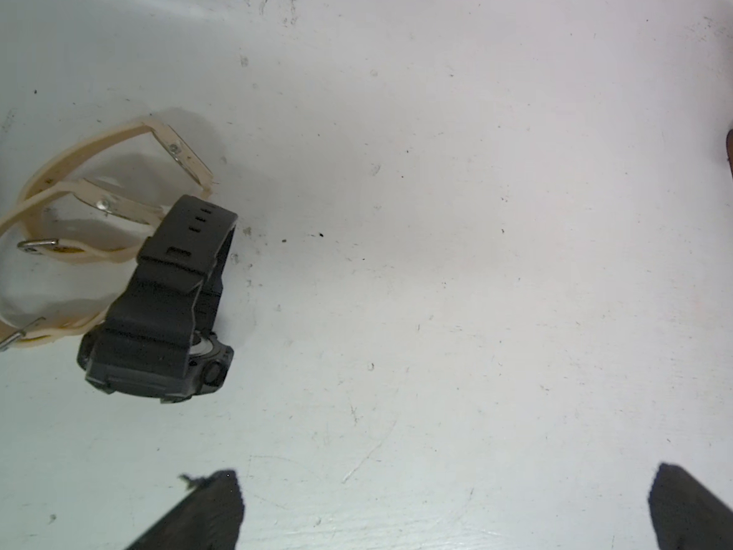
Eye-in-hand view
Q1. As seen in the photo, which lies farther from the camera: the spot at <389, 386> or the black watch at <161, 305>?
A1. The spot at <389, 386>, by depth.

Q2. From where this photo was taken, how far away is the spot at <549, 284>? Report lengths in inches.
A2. It's about 11 inches away.

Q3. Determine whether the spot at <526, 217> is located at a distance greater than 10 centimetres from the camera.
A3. yes

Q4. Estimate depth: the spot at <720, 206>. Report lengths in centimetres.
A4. That's 34 centimetres.

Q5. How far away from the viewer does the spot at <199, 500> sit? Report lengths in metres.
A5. That's 0.09 metres.

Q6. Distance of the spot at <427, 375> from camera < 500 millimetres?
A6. yes

